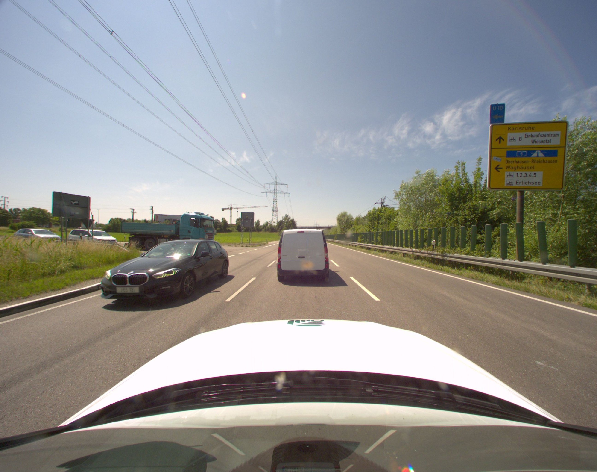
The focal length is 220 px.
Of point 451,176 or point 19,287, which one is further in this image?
point 451,176

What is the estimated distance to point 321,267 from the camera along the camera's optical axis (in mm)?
7218

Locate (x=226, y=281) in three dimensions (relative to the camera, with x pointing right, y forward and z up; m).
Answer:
(-2.62, 7.68, -1.57)

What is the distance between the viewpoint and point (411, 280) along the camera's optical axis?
7.47 metres

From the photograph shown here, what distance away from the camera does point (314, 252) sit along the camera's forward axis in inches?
283

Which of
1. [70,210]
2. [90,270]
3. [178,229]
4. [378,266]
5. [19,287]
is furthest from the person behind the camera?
[178,229]

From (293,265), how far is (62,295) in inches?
235

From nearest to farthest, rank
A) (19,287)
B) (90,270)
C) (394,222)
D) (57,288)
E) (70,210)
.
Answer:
(19,287)
(57,288)
(90,270)
(70,210)
(394,222)

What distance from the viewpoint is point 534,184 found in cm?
835

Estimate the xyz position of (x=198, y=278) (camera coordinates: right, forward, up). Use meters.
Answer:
(-2.97, 6.38, -1.23)

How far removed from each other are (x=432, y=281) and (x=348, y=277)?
9.04 feet

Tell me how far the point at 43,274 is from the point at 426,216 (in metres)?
20.4

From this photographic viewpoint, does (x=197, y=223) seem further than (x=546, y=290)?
Yes

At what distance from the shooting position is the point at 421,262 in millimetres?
11766

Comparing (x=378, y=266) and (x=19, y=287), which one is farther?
(x=378, y=266)

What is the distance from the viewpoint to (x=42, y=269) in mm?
7789

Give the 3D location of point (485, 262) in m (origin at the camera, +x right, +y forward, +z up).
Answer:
(6.66, 8.14, -0.99)

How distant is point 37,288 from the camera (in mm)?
5665

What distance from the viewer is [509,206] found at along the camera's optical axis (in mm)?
10877

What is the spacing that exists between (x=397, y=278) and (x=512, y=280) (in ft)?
10.7

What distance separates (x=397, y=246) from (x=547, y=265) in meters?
10.3

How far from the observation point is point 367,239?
23642 mm

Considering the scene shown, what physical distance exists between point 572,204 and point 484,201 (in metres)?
3.94
